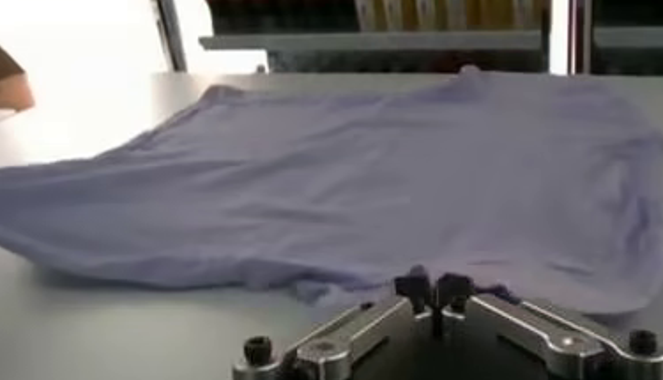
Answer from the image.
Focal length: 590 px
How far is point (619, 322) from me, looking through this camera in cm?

32.0

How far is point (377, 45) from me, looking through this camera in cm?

133.3

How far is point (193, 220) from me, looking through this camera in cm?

50.0

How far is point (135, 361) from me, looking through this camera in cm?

37.5

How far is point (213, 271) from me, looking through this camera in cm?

42.2

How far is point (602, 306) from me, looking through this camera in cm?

31.5

